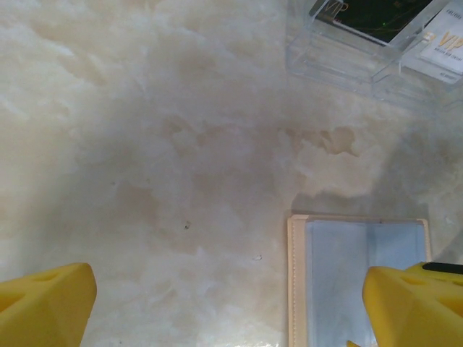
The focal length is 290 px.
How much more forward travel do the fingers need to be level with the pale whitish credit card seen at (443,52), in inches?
Approximately 8.6 in
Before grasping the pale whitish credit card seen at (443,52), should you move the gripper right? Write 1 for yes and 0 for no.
1
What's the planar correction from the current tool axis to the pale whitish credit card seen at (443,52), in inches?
7.8 in to the right, 2.4 in up
